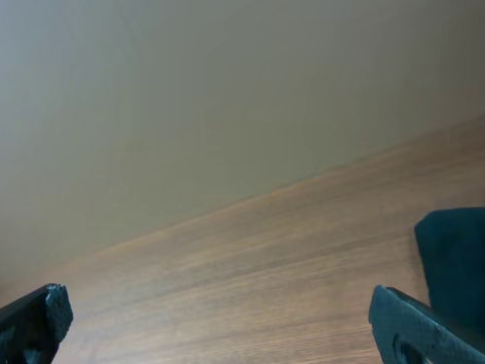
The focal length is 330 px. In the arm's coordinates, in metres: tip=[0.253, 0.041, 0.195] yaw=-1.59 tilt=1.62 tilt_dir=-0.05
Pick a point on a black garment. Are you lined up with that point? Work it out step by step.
Black garment: pixel (484, 278)
Going straight down, the gripper lands: below the image
Offset right in the image: about 0.142 m
Offset up in the image: about 0.135 m
Image right, in the arm's axes = (cos(yaw), sin(yaw)) = (cos(-1.59), sin(-1.59)) = (-0.019, -1.000)
Image up, in the arm's axes = (-sin(yaw), cos(yaw)) = (1.000, -0.019)
Move = offset right * image right + offset up * image up = 0.142 * (-0.019, -1.000) + 0.135 * (1.000, -0.019) = (0.132, -0.145) m
Goal = tip + move = (0.253, 0.041) + (0.132, -0.145) = (0.385, -0.104) m
Distance to move = sqrt(0.132^2 + (-0.145)^2) = 0.196 m
Lined up (within 0.02 m)? 0.196 >= 0.02, so no
